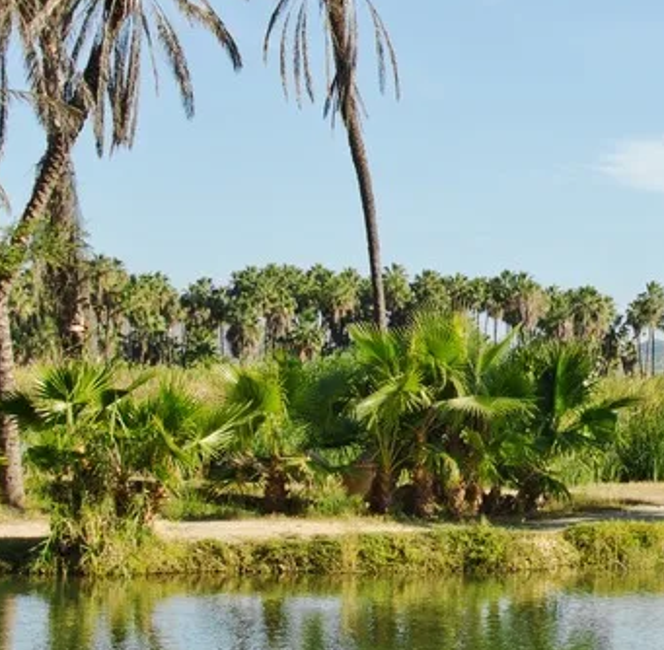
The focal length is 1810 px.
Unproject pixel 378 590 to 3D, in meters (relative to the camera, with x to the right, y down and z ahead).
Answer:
(0.54, 3.07, 20.75)

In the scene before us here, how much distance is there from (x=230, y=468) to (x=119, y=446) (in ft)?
19.0

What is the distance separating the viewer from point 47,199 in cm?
2712

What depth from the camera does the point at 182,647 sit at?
16.2 metres

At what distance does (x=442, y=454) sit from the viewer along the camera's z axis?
25.6m

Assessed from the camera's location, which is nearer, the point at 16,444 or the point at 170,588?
the point at 170,588

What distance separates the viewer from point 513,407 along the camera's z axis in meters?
25.2

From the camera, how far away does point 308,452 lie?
87.2 feet

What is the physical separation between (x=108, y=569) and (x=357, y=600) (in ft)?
10.3

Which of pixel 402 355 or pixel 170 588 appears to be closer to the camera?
pixel 170 588

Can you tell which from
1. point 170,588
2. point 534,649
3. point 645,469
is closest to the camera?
point 534,649

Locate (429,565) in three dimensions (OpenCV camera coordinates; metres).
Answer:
(1.20, 2.97, 22.22)

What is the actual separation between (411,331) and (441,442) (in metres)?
1.65

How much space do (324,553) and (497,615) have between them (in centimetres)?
397

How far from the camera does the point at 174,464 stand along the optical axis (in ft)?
71.3

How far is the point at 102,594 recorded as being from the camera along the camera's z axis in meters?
19.9

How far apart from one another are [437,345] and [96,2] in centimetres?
776

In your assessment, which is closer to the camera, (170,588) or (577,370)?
(170,588)

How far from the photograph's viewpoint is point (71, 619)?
58.5 ft

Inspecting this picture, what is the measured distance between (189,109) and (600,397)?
891 cm

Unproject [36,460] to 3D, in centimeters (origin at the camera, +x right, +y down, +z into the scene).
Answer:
(-345, 158, 2116)

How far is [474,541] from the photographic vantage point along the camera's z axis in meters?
22.6

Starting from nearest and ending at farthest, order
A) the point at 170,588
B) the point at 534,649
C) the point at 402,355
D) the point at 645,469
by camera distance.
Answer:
1. the point at 534,649
2. the point at 170,588
3. the point at 402,355
4. the point at 645,469
